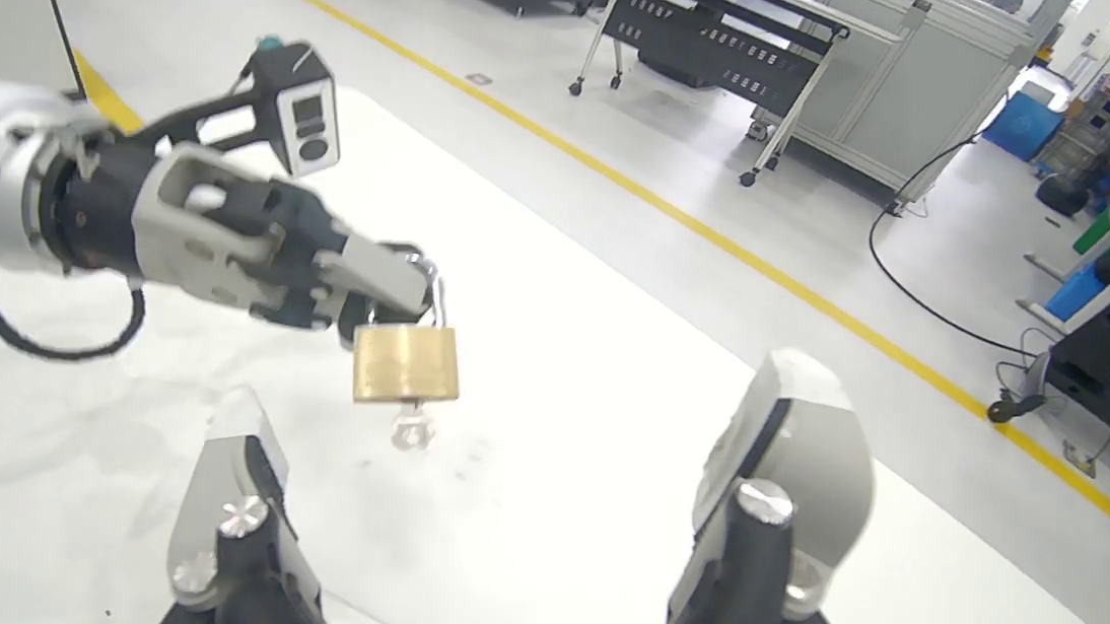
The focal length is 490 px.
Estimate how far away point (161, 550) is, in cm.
26.7
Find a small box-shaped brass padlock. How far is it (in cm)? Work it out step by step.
Position in the image: (402, 363)
Opposite edges: (355, 331), (454, 331)
Span in pixels = 454 - 355 = 99 px
True span ≈ 4.2 cm
Distance = focal length · true span / span in pixels = 490 · 4.2 / 99 = 20.8 cm
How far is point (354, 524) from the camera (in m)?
0.296
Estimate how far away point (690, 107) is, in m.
3.040
